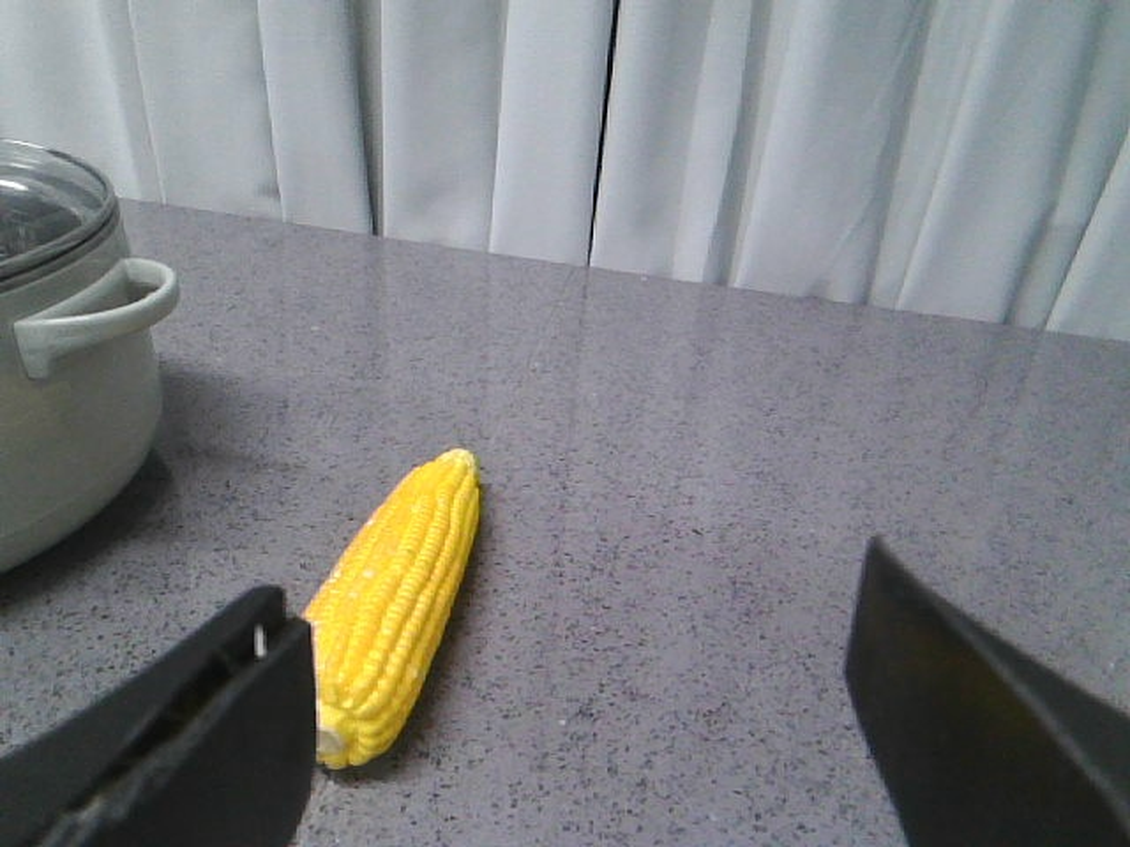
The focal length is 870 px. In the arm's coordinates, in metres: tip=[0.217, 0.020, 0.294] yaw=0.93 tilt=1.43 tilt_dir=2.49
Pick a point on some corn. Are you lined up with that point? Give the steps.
Corn: pixel (398, 602)
Spot straight below the gripper: below the picture
Gap right in the picture ~ -0.056 m
Gap up in the picture ~ 0.163 m
Picture right, in the arm's axes = (cos(yaw), sin(yaw)) = (cos(0.93), sin(0.93)) = (0.598, 0.802)
Picture up, in the arm's axes = (-sin(yaw), cos(yaw)) = (-0.802, 0.598)
Move = gap right * picture right + gap up * picture up = -0.056 * (0.598, 0.802) + 0.163 * (-0.802, 0.598) = (-0.164, 0.053) m
New position = tip + move = (0.217, 0.020) + (-0.164, 0.053) = (0.053, 0.073) m
Length of the move = sqrt((-0.164)**2 + 0.053**2) = 0.172 m
Lined up (within 0.02 m)? 0.172 >= 0.02, so no
